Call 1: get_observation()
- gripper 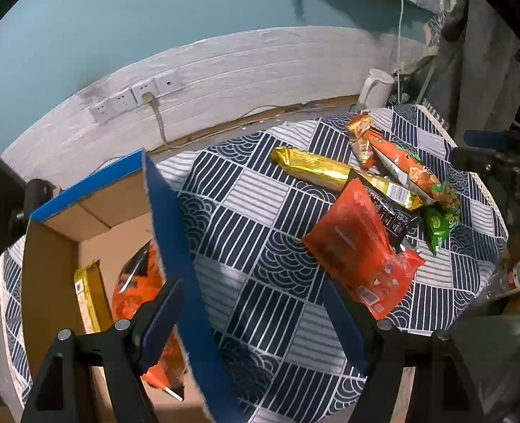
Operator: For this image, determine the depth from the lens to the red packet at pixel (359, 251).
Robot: 22.9 centimetres
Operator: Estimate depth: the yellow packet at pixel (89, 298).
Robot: 21.5 centimetres
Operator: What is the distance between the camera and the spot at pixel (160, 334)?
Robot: 7.5 centimetres
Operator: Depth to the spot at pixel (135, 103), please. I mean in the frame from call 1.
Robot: 62.7 centimetres
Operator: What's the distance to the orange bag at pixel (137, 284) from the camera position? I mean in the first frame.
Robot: 17.5 centimetres
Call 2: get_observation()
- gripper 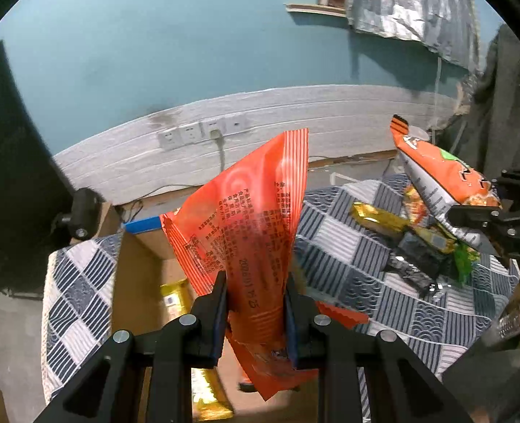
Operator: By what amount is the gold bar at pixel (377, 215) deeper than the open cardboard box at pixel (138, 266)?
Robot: 5.1 centimetres
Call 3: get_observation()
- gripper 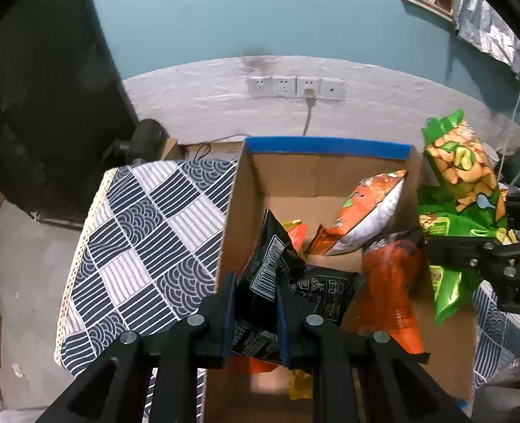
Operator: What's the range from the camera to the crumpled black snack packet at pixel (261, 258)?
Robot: 10.8 centimetres
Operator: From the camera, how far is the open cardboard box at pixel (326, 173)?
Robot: 29.5 centimetres
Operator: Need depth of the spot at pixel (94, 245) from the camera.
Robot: 29.9 centimetres
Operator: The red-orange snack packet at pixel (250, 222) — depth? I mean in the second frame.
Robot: 9.8 centimetres
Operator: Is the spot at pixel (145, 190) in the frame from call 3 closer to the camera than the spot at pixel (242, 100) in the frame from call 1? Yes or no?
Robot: yes
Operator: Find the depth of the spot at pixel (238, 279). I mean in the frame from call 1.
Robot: 24.4 centimetres
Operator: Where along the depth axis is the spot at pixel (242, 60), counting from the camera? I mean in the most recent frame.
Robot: 62.8 centimetres
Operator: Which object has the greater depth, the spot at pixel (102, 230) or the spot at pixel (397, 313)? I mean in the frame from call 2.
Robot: the spot at pixel (102, 230)
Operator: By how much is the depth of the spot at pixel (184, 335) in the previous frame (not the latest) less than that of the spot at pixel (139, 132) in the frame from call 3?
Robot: 68.9 centimetres
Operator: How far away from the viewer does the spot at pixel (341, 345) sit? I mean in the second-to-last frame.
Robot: 6.1 centimetres
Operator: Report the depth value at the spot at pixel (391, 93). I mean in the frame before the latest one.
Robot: 78.5 centimetres
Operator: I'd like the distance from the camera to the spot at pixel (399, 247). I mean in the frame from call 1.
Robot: 24.1 centimetres
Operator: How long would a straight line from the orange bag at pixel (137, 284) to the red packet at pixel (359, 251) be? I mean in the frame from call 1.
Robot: 23.1 centimetres
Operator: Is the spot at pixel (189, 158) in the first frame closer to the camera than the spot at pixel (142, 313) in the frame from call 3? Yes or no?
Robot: no
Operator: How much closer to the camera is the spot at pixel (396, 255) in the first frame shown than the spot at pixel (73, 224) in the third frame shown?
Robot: 55.7 centimetres
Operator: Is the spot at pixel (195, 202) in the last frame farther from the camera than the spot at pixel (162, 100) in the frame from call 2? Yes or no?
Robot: no
